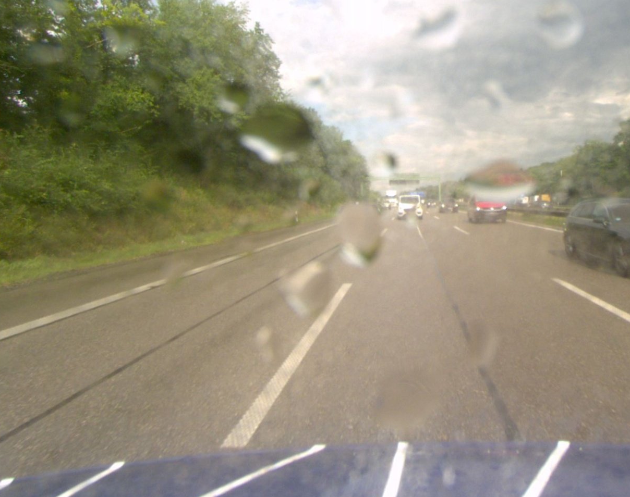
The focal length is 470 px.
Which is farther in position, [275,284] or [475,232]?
[475,232]

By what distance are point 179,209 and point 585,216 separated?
21769 mm

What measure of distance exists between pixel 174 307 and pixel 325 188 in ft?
203

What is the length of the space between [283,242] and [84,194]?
7234 millimetres

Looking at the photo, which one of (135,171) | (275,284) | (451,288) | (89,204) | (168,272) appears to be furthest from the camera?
(135,171)

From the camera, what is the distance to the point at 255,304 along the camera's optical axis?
27.3 ft

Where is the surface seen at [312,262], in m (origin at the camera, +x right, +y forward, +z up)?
(0.08, 13.65, -0.35)

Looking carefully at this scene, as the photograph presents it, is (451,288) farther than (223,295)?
No

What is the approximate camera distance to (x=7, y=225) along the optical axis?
15362 millimetres

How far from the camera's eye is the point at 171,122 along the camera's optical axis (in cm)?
3401

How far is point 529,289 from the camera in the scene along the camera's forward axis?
791 cm

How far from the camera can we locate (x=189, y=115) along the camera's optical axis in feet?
110

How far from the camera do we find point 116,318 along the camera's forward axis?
8.06 meters

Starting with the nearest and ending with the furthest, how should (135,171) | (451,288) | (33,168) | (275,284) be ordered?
(451,288) → (275,284) → (33,168) → (135,171)

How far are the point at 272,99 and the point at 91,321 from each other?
125 feet

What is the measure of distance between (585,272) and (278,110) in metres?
38.7

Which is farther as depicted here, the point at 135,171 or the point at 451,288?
the point at 135,171

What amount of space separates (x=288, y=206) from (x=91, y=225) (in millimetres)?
29946

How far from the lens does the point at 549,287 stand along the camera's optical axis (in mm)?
8001

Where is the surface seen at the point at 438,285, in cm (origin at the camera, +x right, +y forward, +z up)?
(244, 897, -71)

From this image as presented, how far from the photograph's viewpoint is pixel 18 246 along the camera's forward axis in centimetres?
1567

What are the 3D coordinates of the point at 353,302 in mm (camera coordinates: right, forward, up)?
(710, 7948, -884)

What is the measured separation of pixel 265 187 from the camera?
47.7 metres
